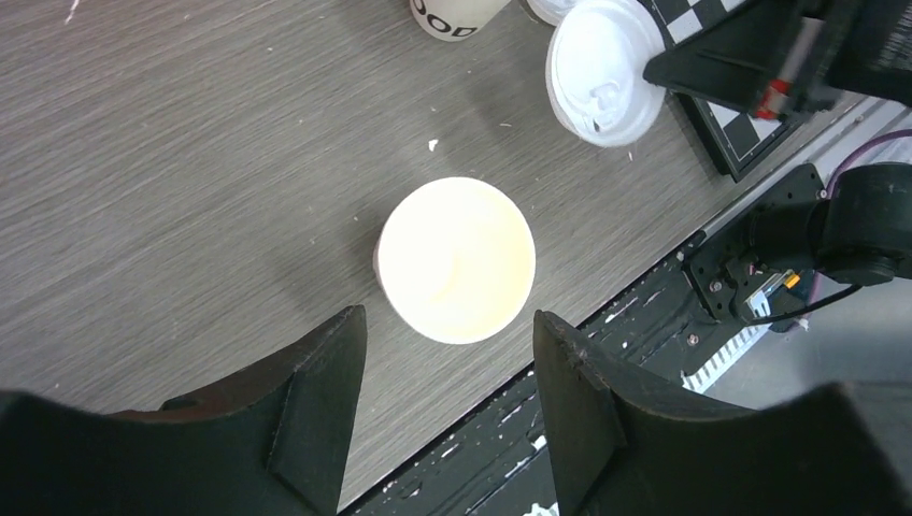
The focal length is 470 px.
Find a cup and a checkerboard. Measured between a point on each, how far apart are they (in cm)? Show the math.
Cup: pixel (470, 231), depth ≈ 28.4 cm
Checkerboard: pixel (739, 137), depth ≈ 43.5 cm
Gap across the image ≈ 27.7 cm
Depth gap = 43.5 − 28.4 = 15.1 cm
Total distance = √(gap across the image² + depth gap²) = √(27.7² + 15.1²) = 31.5 cm
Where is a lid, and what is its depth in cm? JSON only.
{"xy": [606, 40], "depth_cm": 29.9}
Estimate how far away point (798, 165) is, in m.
0.49
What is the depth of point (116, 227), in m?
0.29
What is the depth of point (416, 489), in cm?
35.2
